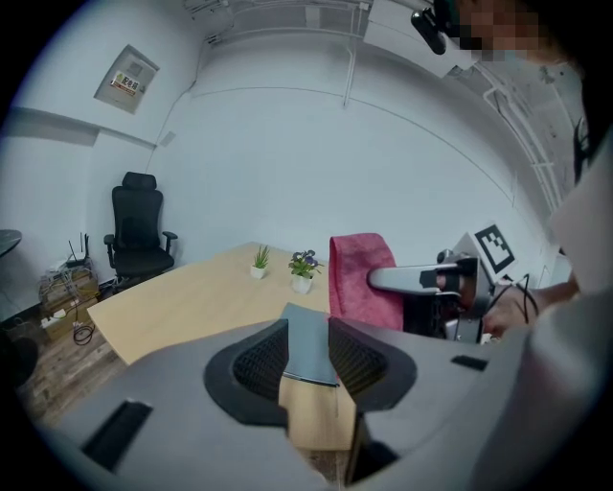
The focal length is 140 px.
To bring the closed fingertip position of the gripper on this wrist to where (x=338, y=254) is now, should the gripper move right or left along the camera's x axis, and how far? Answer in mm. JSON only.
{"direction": "right", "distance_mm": 30}

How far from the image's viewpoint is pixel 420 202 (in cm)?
99.2

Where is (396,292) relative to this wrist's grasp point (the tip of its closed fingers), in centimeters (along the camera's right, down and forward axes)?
(10.2, 0.5, 4.6)

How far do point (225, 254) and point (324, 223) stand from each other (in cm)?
71.5

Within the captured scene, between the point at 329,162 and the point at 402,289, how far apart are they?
44.01 inches

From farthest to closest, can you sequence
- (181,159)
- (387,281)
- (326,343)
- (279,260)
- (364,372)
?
(181,159), (279,260), (326,343), (387,281), (364,372)

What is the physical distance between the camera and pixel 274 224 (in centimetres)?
112.6

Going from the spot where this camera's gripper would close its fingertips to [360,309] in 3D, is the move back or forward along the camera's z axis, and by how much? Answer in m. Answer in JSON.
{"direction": "forward", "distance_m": 0.047}

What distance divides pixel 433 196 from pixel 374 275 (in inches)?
53.89

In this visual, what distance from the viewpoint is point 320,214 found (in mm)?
1083

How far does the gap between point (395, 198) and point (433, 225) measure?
1.455 ft

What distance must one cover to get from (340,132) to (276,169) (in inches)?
23.65

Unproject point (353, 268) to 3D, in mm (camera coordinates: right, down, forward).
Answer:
(58, 29, 170)

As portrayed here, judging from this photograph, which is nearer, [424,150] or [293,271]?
[293,271]

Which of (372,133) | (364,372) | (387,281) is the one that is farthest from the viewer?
(372,133)

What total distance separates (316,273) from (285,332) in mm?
676

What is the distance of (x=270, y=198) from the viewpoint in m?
1.102

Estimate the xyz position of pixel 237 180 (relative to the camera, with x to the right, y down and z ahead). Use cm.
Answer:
(-58.9, -54.2, 110.4)

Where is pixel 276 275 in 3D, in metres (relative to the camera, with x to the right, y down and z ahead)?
(-0.132, 0.139, 0.621)

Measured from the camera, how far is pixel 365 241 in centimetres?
17.5

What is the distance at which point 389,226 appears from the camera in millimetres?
1044

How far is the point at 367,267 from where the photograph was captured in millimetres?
172

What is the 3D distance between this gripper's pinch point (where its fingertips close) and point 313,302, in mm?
400

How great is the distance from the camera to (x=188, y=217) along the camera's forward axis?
119.2 cm

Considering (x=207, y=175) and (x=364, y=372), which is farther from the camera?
(x=207, y=175)

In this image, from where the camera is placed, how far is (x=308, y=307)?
448 millimetres
